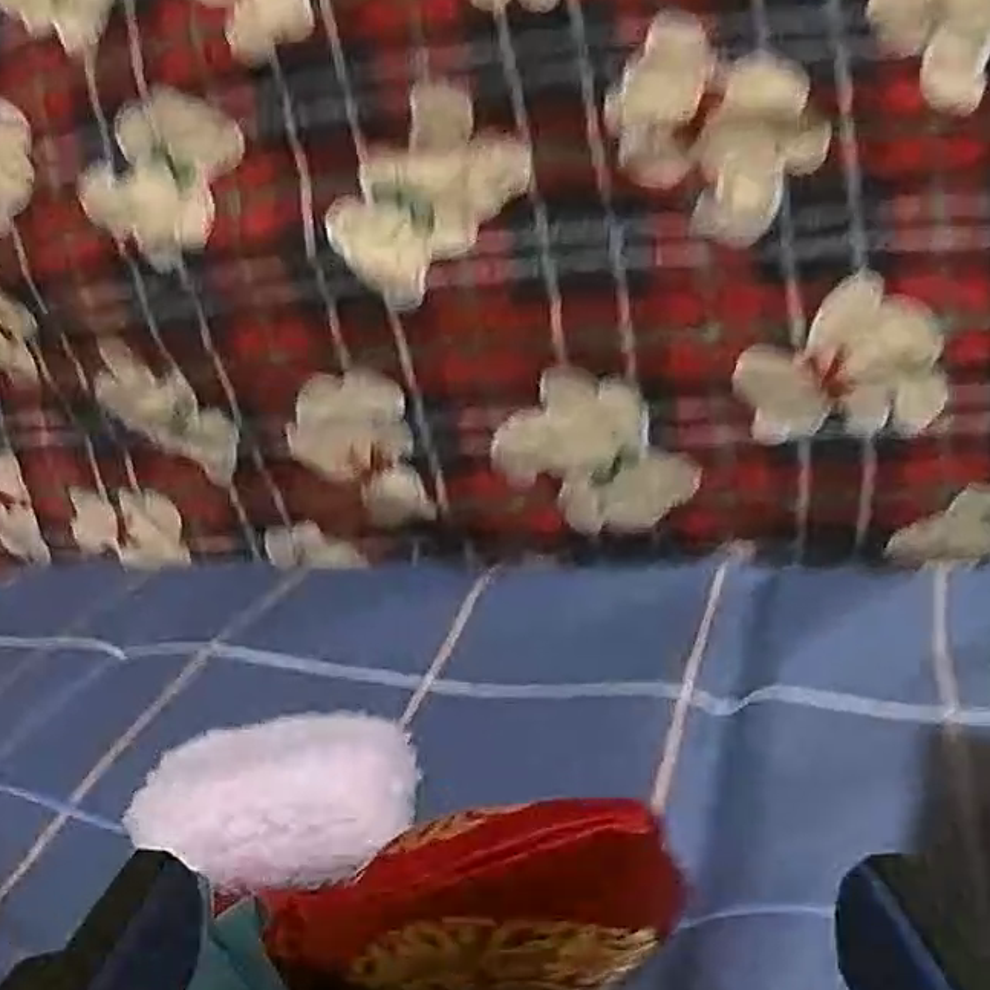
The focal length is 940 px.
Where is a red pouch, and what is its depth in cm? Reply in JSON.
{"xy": [516, 905], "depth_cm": 16.4}
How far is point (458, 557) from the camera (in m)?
0.399
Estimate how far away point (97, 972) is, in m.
0.085
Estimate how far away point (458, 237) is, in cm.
31.5
